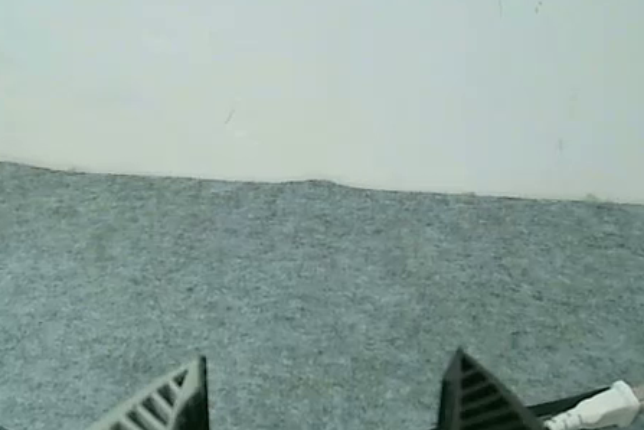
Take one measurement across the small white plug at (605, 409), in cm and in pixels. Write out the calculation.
True size: about 1.6 cm
Edge pixels: (597, 394), (613, 424)
Apparent size = sqrt((613 - 597)^2 + (424 - 394)^2) = 34 px
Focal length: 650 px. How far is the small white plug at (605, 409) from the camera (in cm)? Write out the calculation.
Distance from the camera = focal length * true size / apparent size = 650 * 1.6 / 34 = 30.6 cm
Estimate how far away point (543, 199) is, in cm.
44.6
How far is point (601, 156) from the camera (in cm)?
42.8
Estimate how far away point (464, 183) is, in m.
0.459
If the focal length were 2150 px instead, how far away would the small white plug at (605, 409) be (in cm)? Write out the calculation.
Distance from the camera = focal length * true size / apparent size = 2150 * 1.6 / 34 = 101.2 cm
